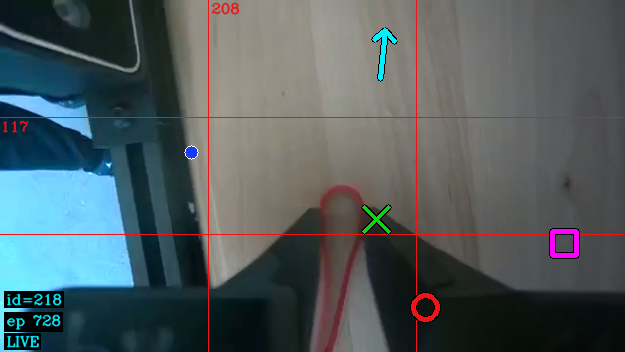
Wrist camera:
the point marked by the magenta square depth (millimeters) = 78
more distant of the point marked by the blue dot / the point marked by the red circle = point marked by the blue dot
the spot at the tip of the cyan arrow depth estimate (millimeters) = 80
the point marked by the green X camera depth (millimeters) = 83
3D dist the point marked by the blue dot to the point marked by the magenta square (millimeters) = 100
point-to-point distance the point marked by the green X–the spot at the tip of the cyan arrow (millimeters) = 48
